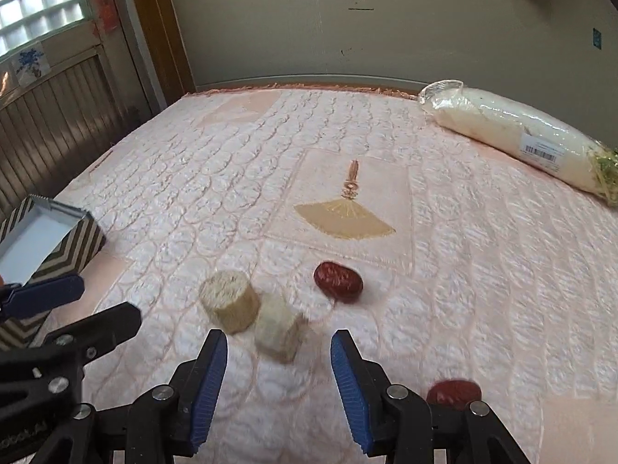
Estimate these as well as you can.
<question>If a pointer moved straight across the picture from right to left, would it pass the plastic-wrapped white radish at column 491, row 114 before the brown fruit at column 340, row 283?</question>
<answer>yes</answer>
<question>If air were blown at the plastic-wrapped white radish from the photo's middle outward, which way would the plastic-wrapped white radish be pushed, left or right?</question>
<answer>right</answer>
